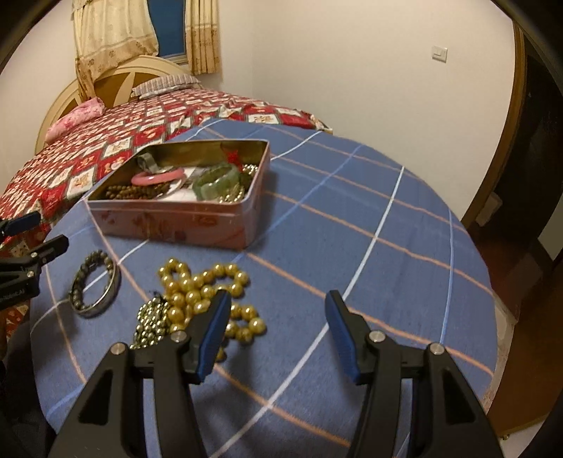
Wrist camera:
Tell which is farther away: point (x=321, y=417) or the open pink tin box seen at (x=183, y=220).

The open pink tin box seen at (x=183, y=220).

camera-to-point (x=108, y=151) minus camera-to-point (x=261, y=237)? Give it in m.

0.182 meters.

Farther one, point (x=267, y=80) or point (x=435, y=319)?

Point (x=267, y=80).

Given point (x=387, y=255) and point (x=356, y=121), return the one farther from the camera.

Point (x=356, y=121).

